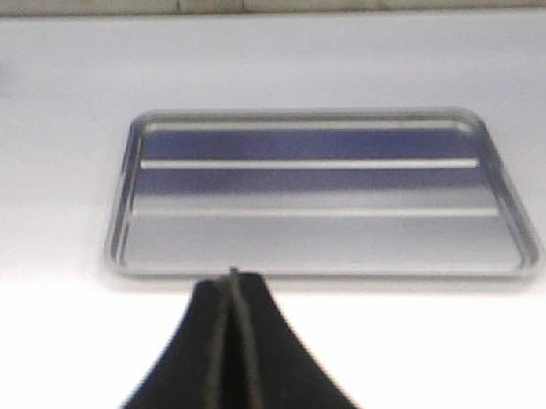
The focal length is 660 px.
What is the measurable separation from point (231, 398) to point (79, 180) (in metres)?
0.338

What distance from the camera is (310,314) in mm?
343

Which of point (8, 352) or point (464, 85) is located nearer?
point (8, 352)

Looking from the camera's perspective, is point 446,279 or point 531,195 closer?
point 446,279

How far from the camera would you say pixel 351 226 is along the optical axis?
1.262ft

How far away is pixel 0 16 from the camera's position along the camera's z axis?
557 mm

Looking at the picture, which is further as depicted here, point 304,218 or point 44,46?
point 44,46

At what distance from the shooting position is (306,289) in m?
0.354

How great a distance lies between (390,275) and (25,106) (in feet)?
0.928

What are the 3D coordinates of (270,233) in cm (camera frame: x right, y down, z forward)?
(-0.2, 1.6, 37.9)

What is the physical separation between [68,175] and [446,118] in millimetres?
252

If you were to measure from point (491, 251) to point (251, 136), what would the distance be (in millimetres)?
164

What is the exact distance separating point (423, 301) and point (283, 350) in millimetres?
275

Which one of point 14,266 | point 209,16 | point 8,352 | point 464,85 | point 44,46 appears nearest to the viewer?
point 8,352

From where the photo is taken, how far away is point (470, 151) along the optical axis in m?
0.433

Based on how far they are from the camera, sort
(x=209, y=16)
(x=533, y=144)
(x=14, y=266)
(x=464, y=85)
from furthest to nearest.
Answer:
(x=209, y=16) > (x=464, y=85) > (x=533, y=144) > (x=14, y=266)

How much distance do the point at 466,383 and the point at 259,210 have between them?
0.142 meters

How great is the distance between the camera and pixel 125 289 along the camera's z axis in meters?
0.351

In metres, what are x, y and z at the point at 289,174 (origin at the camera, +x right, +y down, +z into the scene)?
(0.010, -0.019, 0.415)

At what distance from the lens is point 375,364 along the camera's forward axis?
0.324 meters

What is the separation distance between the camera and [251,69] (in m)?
0.502

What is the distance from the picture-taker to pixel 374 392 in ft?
1.030

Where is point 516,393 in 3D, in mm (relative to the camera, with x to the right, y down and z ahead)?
(109, 84, 317)
